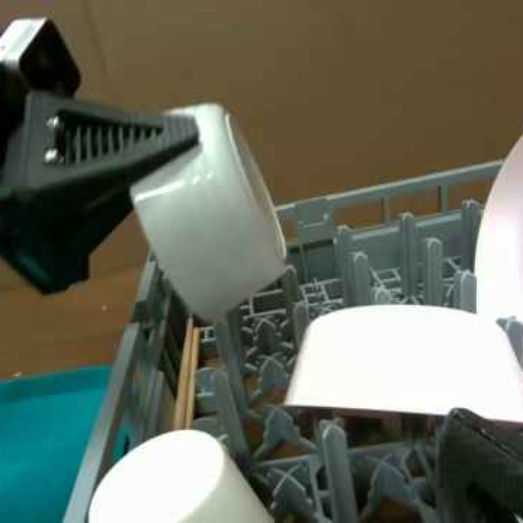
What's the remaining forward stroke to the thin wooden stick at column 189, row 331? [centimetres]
28.8cm.
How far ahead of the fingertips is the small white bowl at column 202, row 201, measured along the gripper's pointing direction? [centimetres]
11.0cm.
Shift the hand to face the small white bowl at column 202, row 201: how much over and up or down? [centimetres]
Left 0.4cm / up 1.4cm.
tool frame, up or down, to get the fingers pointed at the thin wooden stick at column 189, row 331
Down.
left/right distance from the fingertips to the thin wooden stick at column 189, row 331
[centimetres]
Left 2.2cm.
